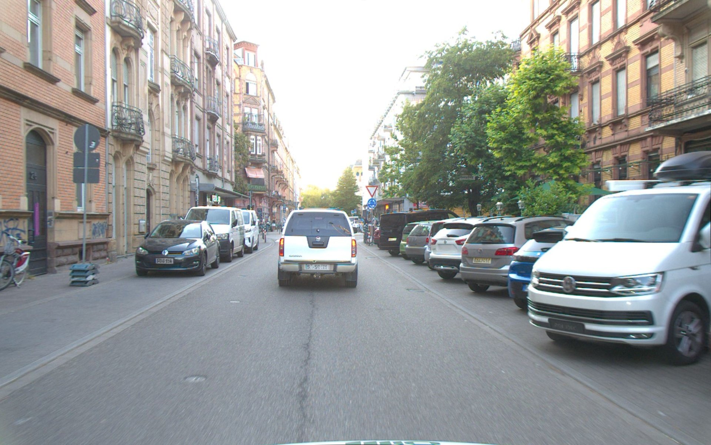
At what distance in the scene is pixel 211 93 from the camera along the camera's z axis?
1550 inches

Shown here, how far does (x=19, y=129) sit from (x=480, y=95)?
22.6 metres

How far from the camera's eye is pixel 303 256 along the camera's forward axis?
12951 millimetres

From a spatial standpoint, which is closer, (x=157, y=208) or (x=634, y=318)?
(x=634, y=318)

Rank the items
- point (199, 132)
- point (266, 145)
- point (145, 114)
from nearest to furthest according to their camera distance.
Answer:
point (145, 114) → point (199, 132) → point (266, 145)

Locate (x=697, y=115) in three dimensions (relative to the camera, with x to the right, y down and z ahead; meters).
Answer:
(10.48, -3.07, 18.66)

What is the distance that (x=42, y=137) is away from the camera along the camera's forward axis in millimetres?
15671

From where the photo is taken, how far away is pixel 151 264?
15.4 metres

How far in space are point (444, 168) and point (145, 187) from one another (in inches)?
695

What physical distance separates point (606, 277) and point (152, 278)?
463 inches

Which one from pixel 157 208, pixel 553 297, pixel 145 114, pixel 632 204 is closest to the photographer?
pixel 553 297

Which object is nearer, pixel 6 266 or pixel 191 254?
pixel 6 266

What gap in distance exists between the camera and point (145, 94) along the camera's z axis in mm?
23818

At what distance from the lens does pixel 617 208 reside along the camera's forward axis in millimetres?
7685

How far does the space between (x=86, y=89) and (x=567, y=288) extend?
54.5 ft

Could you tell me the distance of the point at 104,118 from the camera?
19719 mm

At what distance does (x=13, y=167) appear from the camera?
1375 cm

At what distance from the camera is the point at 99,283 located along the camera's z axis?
1406 cm

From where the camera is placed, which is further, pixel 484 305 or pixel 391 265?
pixel 391 265

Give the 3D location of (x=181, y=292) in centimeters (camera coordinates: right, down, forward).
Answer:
(-375, 146, 1245)

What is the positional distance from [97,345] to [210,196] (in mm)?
29200

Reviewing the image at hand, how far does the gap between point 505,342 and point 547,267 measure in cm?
120

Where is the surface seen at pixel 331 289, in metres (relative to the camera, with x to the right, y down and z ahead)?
(-0.68, 1.54, 13.70)
